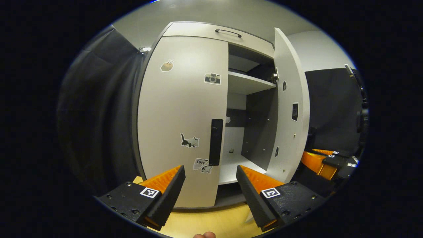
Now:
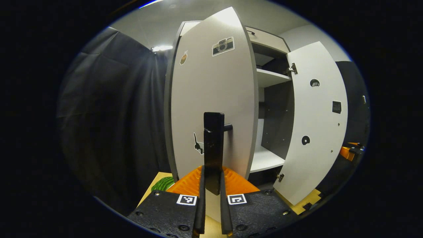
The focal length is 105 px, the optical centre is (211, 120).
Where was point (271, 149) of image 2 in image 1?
[251, 159]
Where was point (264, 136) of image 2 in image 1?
[244, 145]
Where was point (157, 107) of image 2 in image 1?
hidden
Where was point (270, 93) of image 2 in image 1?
[252, 100]
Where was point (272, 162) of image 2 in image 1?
hidden
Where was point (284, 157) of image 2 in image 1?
[265, 168]
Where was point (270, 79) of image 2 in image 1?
[253, 86]
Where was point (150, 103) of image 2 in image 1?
[131, 105]
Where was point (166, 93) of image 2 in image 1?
[135, 96]
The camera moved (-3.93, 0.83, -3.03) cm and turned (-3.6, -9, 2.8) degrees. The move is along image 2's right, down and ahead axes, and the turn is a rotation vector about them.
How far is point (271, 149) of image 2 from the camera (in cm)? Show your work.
Same point in image 1: (251, 159)
Lens distortion: too large to triangulate
Depth ≈ 54.4 cm
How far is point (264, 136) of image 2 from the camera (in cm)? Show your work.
Same point in image 1: (244, 145)
Lens distortion: too large to triangulate
Depth ≈ 63.6 cm
